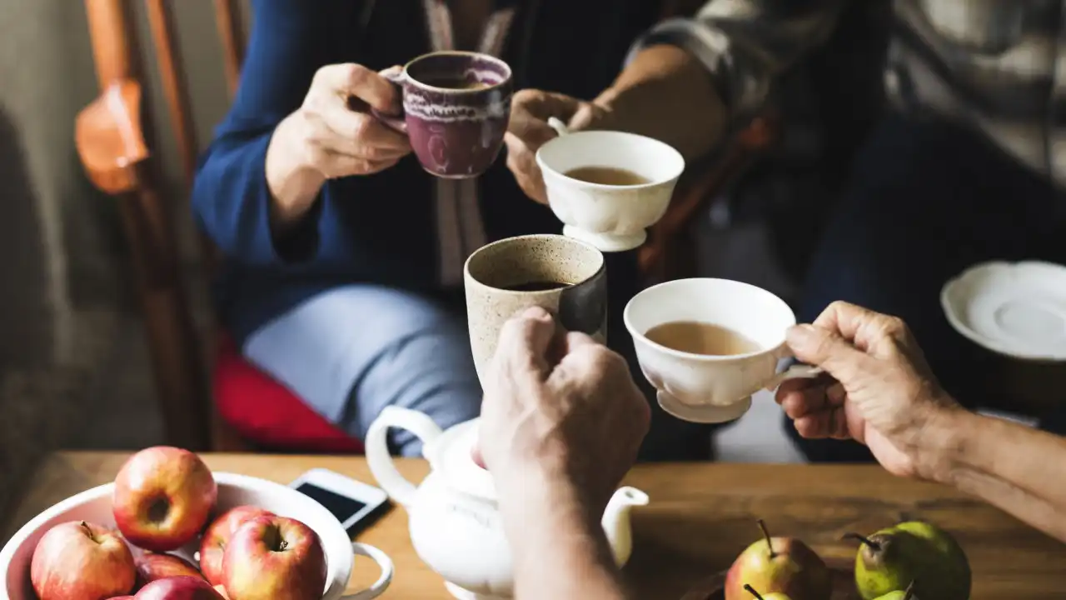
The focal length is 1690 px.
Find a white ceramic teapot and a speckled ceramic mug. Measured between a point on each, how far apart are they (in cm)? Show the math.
White ceramic teapot: pixel (465, 507), depth ≈ 116.4 cm
Speckled ceramic mug: pixel (533, 285), depth ≈ 109.0 cm
Gap across the image ≈ 15.9 cm
Depth gap = 116.4 − 109.0 = 7.4 cm
Straight-line distance = √(gap across the image² + depth gap²) = √(15.9² + 7.4²) = 17.5 cm
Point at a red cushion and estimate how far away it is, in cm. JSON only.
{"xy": [272, 410], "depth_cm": 152.0}
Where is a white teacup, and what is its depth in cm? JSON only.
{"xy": [713, 372], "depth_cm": 106.4}
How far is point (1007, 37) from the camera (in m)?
1.70
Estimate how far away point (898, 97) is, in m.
1.81
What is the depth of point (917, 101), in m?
1.78
